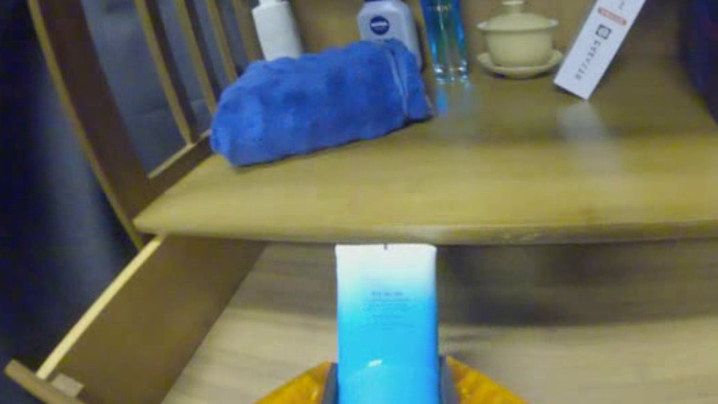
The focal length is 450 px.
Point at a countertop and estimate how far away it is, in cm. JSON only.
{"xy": [518, 189], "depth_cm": 24.8}
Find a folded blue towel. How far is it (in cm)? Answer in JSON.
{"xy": [317, 98], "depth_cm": 31.5}
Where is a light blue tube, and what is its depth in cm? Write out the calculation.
Pixel: (384, 344)
Opposite edges: (337, 350), (437, 350)
Size in the image = 437 - 337 = 100 px
Physical size: about 3.2 cm
Distance from the camera = focal length * physical size / size in the image = 450 * 3.2 / 100 = 14.4 cm
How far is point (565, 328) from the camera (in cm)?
28.0
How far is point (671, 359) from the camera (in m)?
0.234
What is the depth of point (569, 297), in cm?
30.2
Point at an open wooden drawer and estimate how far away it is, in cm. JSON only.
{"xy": [600, 373], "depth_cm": 24.2}
